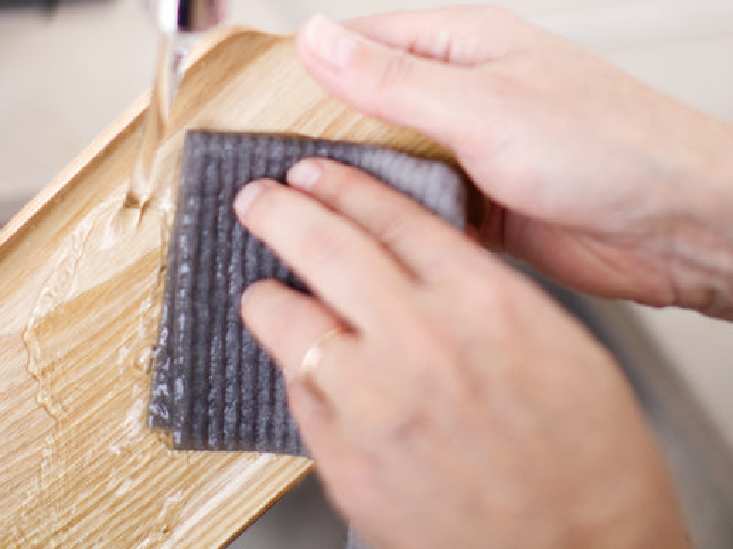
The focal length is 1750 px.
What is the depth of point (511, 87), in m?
0.575
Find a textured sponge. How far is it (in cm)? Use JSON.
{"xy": [234, 259], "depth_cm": 57.6}
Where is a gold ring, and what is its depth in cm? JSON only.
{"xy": [317, 355], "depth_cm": 53.7}
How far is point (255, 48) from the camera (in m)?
0.571
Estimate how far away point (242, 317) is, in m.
0.571
